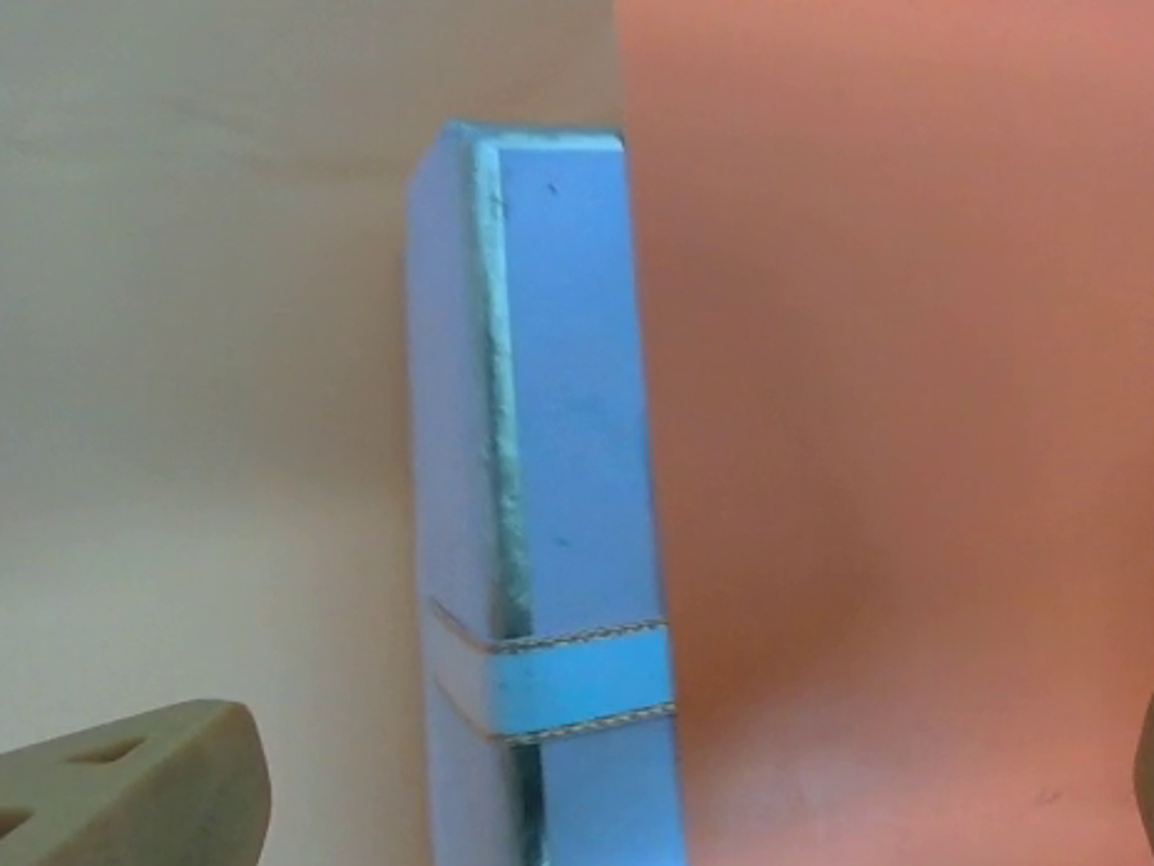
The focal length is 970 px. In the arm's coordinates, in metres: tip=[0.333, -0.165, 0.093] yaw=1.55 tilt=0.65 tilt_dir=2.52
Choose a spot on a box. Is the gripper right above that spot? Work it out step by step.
Box: pixel (540, 536)
Going straight down, the gripper lands at: (649, 703)
Offset right in the image ≈ -0.012 m
Offset up in the image ≈ 0.019 m
Image right, in the arm's axes = (cos(yaw), sin(yaw)) = (cos(1.55), sin(1.55)) = (0.021, 1.000)
Image up, in the arm's axes = (-sin(yaw), cos(yaw)) = (-1.000, 0.021)
Move = offset right · image right + offset up · image up = -0.012 · (0.021, 1.000) + 0.019 · (-1.000, 0.021) = (-0.019, -0.012) m
Goal = tip + move = (0.333, -0.165) + (-0.019, -0.012) = (0.314, -0.177) m
Distance to move = √((-0.019)² + (-0.012)²) = 0.022 m
Lined up (within 0.02 m)? 0.022 ≥ 0.02, so no
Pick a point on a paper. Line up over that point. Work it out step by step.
Paper: pixel (1018, 411)
Going straight down, the gripper lands at: (649, 703)
Offset right in the image ≈ 0.047 m
Offset up in the image ≈ 0.032 m
Image right, in the arm's axes = (cos(yaw), sin(yaw)) = (cos(1.55), sin(1.55)) = (0.021, 1.000)
Image up, in the arm's axes = (-sin(yaw), cos(yaw)) = (-1.000, 0.021)
Move = offset right · image right + offset up · image up = 0.047 · (0.021, 1.000) + 0.032 · (-1.000, 0.021) = (-0.031, 0.048) m
Goal = tip + move = (0.333, -0.165) + (-0.031, 0.048) = (0.302, -0.117) m
Distance to move = √((-0.031)² + 0.048²) = 0.057 m
Lined up before moving (within 0.02 m)? 0.057 ≥ 0.02, so no
